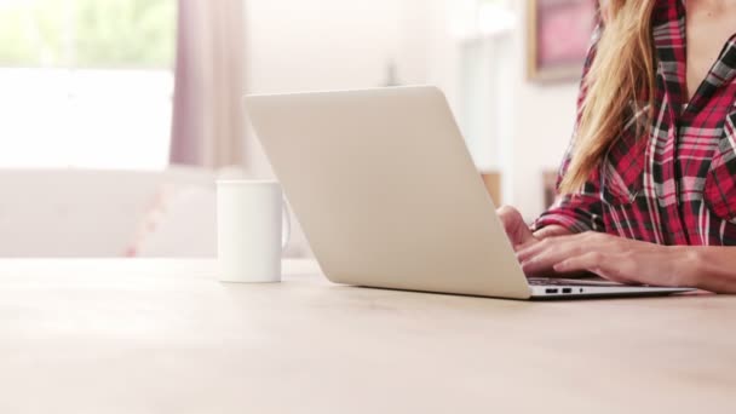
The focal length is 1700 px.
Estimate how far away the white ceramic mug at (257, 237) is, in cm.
175.9
